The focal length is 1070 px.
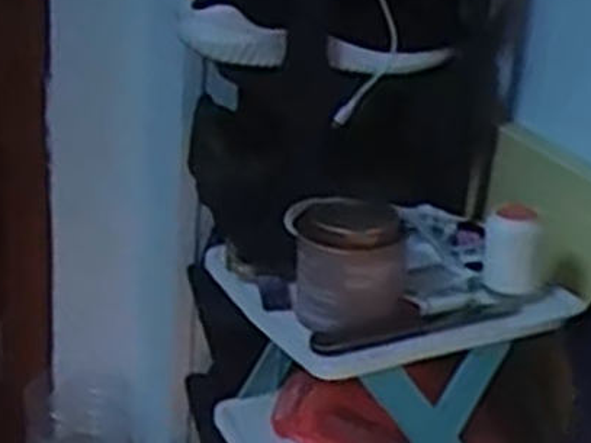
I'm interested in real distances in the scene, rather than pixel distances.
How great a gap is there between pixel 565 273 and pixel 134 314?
2.289ft

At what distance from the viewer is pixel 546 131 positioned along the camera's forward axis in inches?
41.45

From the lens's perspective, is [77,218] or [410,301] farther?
[77,218]

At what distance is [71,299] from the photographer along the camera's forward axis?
57.47 inches

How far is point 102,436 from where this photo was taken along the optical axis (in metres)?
1.51

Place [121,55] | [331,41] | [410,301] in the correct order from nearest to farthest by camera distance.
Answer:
[410,301], [331,41], [121,55]

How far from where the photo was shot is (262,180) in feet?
3.33

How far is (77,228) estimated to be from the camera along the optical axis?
1.44 metres

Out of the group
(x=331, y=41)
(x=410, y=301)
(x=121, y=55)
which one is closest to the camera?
(x=410, y=301)

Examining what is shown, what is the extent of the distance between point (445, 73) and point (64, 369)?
732 millimetres

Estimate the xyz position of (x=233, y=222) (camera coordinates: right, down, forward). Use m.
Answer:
(-0.059, 0.001, 1.011)

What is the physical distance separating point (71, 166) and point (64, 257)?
129 mm

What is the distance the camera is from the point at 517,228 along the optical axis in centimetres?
87.1

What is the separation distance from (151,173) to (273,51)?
48.7cm

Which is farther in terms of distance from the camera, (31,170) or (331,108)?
(31,170)

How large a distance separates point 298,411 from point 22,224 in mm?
628

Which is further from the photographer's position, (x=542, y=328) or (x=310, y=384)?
(x=310, y=384)

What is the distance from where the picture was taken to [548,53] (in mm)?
1046

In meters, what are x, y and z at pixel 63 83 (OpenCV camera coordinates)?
(-0.293, -0.174, 1.333)

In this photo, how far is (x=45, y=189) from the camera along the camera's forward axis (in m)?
1.41

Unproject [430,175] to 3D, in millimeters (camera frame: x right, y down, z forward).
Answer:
(137, -47, 1089)

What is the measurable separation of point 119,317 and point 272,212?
0.53 meters

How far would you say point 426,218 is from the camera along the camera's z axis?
1014 millimetres
